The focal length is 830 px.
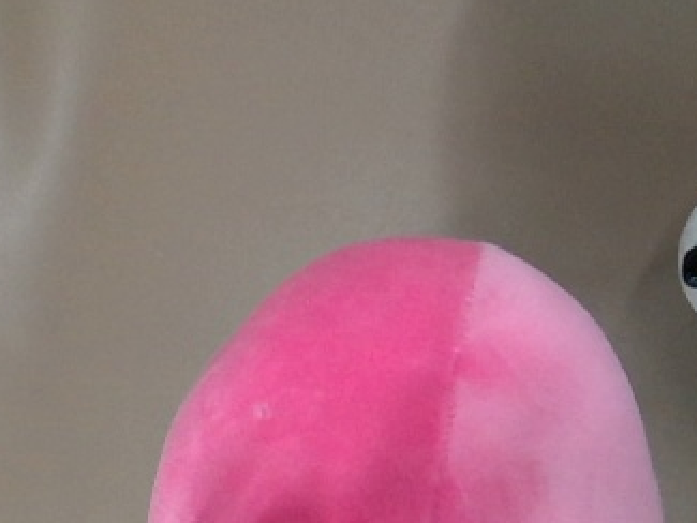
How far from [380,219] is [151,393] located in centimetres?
21.0

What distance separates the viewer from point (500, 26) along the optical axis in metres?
0.413

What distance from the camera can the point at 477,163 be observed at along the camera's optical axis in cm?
44.1

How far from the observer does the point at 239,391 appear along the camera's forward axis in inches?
6.77

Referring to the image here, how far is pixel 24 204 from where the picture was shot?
530 mm

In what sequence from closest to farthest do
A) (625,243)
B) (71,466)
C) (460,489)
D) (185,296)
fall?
(460,489) → (625,243) → (185,296) → (71,466)

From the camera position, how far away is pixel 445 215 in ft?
1.496

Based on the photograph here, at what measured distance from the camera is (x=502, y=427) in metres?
0.163

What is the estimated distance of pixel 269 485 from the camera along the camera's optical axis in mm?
161

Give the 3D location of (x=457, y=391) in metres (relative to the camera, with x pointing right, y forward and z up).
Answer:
(0.021, 0.163, -0.026)

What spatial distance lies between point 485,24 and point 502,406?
29.0 cm

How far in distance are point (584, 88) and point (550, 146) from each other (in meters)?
0.032

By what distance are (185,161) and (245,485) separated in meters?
0.347

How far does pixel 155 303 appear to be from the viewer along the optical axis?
529mm

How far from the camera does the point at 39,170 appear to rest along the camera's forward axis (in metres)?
0.517

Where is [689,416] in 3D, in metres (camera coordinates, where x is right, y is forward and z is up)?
(0.183, 0.453, -0.084)

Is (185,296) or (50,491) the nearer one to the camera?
(185,296)

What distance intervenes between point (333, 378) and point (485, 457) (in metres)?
0.034

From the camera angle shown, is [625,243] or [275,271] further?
[275,271]

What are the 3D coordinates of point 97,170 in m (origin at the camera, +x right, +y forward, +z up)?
(-0.154, 0.505, 0.055)

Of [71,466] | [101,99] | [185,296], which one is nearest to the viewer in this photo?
[101,99]

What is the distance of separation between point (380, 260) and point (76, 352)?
0.437 metres

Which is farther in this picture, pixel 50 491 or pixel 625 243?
pixel 50 491
